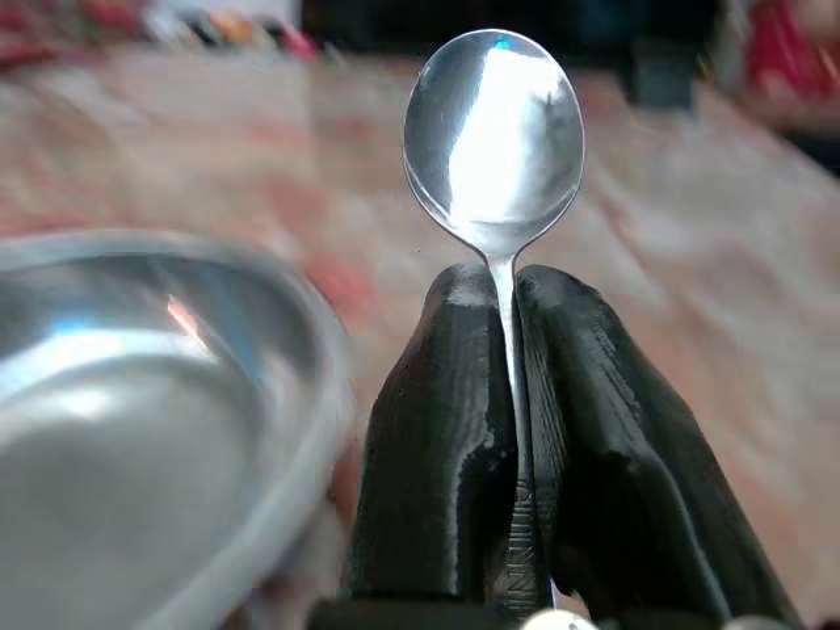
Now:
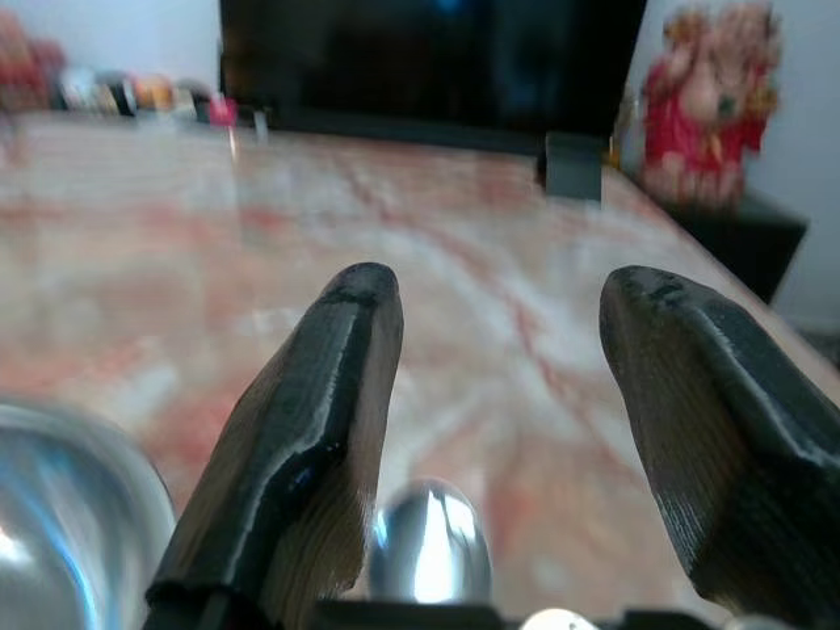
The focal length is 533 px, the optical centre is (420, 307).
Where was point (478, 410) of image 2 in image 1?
hidden
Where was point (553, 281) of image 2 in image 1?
[642, 181]
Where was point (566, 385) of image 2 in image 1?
[657, 266]
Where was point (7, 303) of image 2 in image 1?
[144, 193]
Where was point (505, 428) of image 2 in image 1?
hidden
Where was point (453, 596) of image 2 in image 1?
hidden
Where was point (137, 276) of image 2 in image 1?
[248, 172]
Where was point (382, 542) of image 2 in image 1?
hidden
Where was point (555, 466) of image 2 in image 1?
[648, 328]
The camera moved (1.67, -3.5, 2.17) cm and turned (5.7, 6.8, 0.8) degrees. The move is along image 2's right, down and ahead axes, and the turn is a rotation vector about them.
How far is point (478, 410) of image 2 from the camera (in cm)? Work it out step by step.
In image 1: hidden, so can't triangulate
Estimated depth ≈ 25.1 cm
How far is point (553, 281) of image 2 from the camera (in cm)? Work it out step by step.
In image 1: (642, 181)
Lens distortion: small
With the camera's turn undone = (642, 181) rotated by (-5.7, -6.8, -0.8) degrees = (566, 237)
Disparity in y = 237 - 281 = -44 px
Pixels from centre = 237 - 307 = -70 px
Depth = (focal length × move down - pixels from centre × move ahead) / disparity = (533 × (-3.5) - (-70) × 2.17) / (-44) = (-1865.5 - (-151.9)) / (-44) = -1713.6 / (-44) = 38.9 cm
